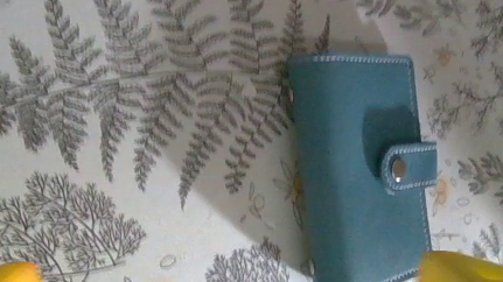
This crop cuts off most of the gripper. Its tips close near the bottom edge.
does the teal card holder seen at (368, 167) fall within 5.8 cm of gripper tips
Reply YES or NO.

NO

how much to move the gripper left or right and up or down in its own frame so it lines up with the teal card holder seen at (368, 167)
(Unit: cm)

The gripper should go 6.2 cm right and 3.5 cm down.

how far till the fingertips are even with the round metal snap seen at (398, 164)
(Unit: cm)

Around 10.1 cm forward.

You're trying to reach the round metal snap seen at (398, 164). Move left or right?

I'd say right.

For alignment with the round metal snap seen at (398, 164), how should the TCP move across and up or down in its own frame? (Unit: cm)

The in-plane displacement from the gripper axis to the round metal snap seen at (398, 164) amounts to 7.7 cm right and 3.7 cm down.

